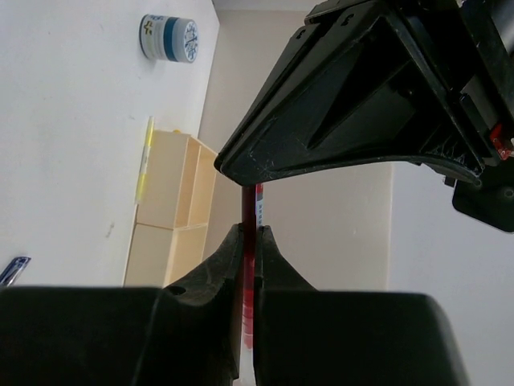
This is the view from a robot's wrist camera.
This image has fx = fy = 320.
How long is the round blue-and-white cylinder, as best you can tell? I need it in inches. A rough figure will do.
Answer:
3 inches
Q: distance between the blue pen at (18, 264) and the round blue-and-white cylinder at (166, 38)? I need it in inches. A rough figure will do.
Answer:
14 inches
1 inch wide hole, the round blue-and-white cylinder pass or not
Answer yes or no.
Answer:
no
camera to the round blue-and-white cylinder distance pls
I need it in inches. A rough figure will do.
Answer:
18 inches
